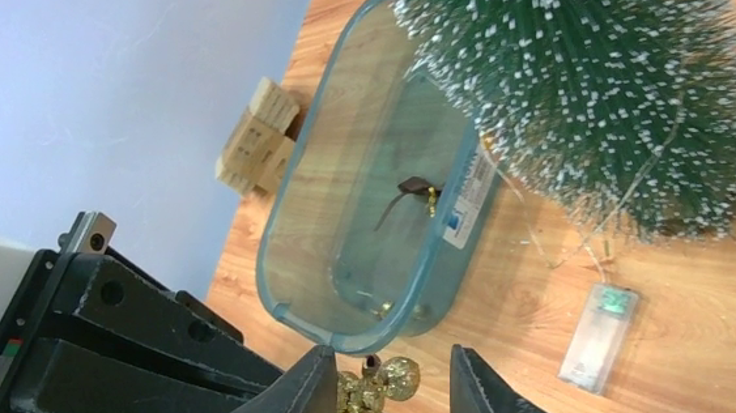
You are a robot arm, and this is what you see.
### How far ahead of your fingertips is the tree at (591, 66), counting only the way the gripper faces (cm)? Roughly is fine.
8 cm along the approach axis.

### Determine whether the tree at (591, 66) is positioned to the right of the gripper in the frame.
yes

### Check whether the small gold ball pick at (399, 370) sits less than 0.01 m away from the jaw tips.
no

